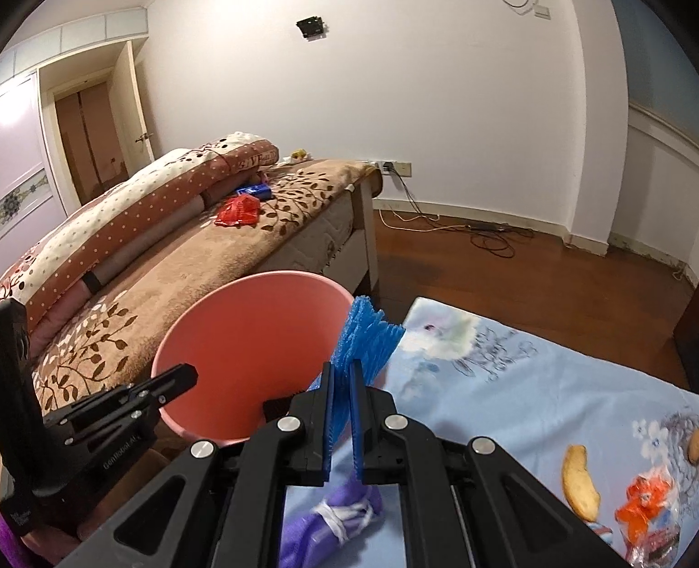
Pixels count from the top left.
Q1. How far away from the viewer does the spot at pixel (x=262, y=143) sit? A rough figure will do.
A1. roughly 29 in

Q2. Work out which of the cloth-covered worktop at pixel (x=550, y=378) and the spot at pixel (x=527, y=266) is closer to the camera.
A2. the cloth-covered worktop at pixel (x=550, y=378)

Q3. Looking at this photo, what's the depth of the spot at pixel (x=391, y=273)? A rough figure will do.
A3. roughly 48 in

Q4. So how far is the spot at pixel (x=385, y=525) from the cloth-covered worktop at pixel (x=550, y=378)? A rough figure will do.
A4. roughly 8 in

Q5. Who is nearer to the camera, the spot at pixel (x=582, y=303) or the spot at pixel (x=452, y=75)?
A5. the spot at pixel (x=582, y=303)

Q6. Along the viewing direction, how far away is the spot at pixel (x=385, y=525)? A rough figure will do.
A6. roughly 5 in

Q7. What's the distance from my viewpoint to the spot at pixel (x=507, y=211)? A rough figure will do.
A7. roughly 56 in

